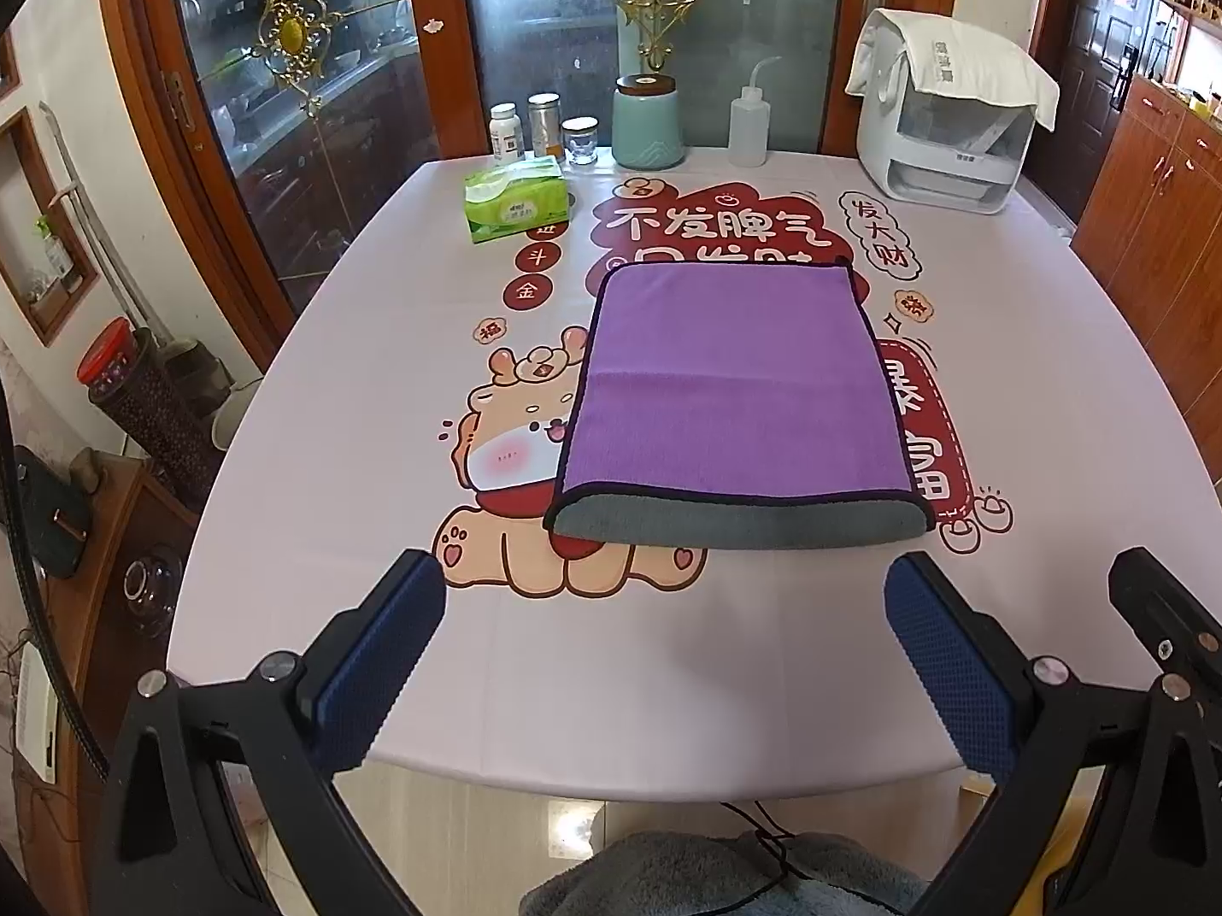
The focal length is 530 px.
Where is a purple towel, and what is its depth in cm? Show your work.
Pixel: (736, 415)
Edges: (575, 402), (896, 407)
Apparent size = √((896 - 575)² + (407 - 402)²) = 321 px
Real size ≈ 29.5 cm
Distance = focal length × real size / apparent size = 530 × 29.5 / 321 = 48.7 cm
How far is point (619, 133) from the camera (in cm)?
72.5
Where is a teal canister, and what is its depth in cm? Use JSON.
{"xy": [645, 126], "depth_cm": 69.8}
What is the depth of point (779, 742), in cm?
28.7
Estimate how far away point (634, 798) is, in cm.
26.9
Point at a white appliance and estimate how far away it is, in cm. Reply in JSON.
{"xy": [954, 99], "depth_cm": 58.1}
